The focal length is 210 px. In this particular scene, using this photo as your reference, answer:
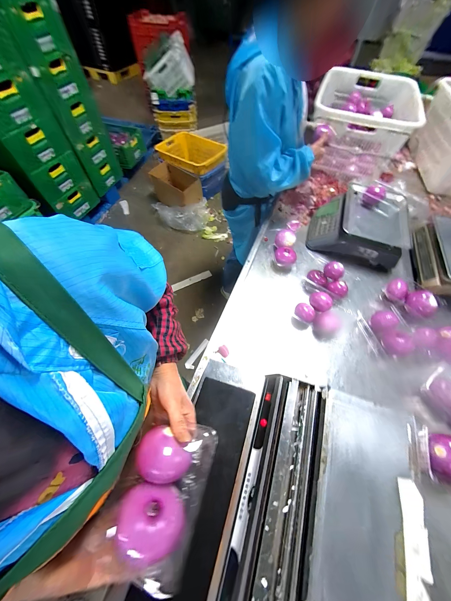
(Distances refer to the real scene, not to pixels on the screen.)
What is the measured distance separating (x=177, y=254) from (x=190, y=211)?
35.2 cm

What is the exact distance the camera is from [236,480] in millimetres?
420

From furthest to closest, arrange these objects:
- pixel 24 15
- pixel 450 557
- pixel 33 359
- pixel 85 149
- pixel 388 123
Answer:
pixel 85 149
pixel 24 15
pixel 388 123
pixel 450 557
pixel 33 359

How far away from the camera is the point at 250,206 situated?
0.922 meters

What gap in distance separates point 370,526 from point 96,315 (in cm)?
51.6

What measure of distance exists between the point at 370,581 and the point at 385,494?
0.115 metres

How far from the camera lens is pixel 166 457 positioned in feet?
1.008

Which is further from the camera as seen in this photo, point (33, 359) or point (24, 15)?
point (24, 15)

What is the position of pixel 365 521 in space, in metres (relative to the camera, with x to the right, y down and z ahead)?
(0.226, 0.358, 0.345)

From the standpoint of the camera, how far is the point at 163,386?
0.358 metres

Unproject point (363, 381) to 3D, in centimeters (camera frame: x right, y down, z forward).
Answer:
(40.4, 23.6, 62.4)

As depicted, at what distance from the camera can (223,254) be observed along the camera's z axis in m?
1.723

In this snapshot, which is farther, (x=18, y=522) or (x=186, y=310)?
(x=186, y=310)

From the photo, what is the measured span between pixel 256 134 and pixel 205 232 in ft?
3.803

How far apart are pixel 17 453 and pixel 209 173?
6.354 feet

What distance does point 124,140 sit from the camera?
1793mm

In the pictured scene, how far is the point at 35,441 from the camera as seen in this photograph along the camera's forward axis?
171 mm

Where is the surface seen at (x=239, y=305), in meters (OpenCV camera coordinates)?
(0.048, 0.017, 0.748)

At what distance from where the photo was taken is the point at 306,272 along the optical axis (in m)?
0.798

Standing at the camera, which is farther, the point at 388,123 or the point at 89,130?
the point at 89,130

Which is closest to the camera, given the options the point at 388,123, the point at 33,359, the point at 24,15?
the point at 33,359

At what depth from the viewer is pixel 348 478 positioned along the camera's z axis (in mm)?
377

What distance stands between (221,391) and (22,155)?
1887 millimetres
